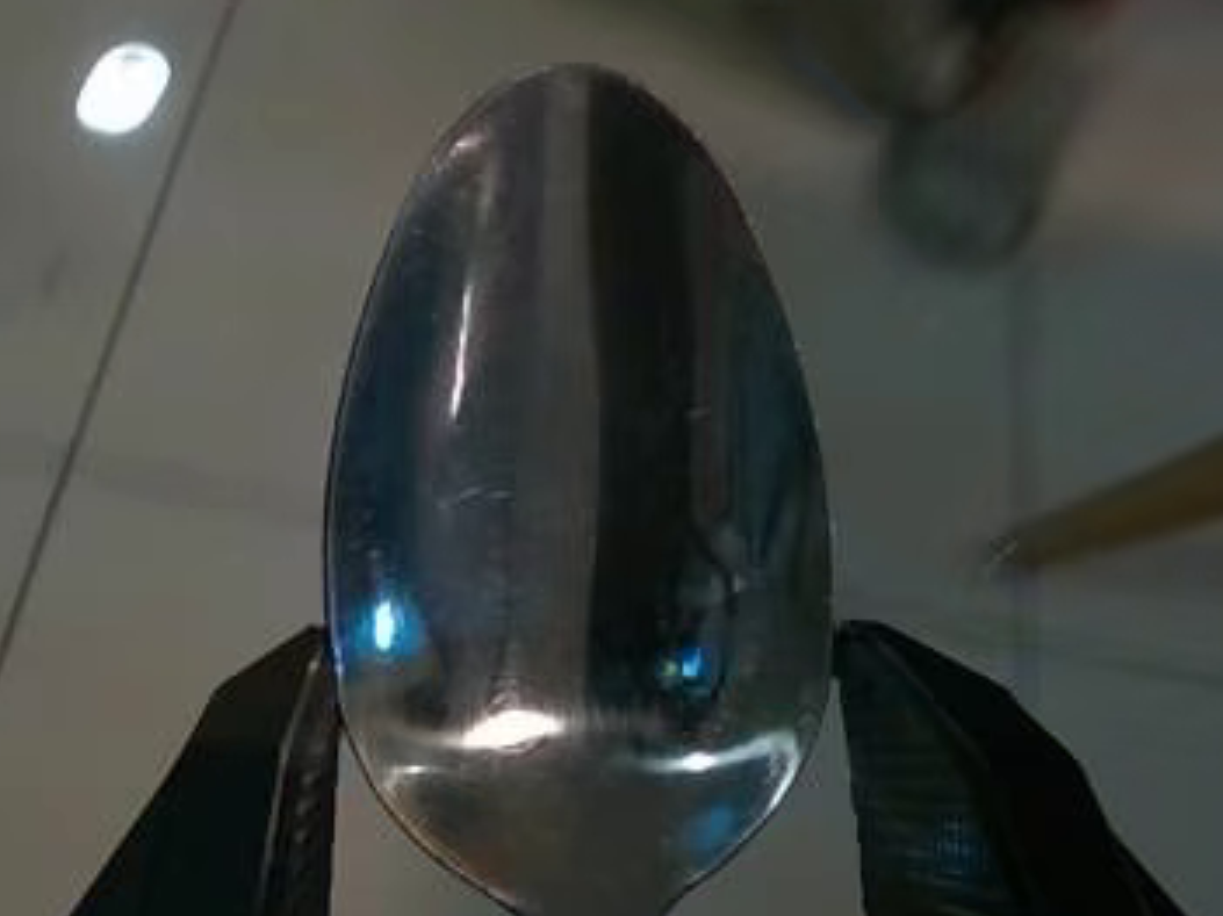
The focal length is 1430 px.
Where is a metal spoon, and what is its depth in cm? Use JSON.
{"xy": [576, 510], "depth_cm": 10.3}
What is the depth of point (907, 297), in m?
0.847
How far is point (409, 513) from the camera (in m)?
0.110
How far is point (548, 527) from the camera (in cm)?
10.3
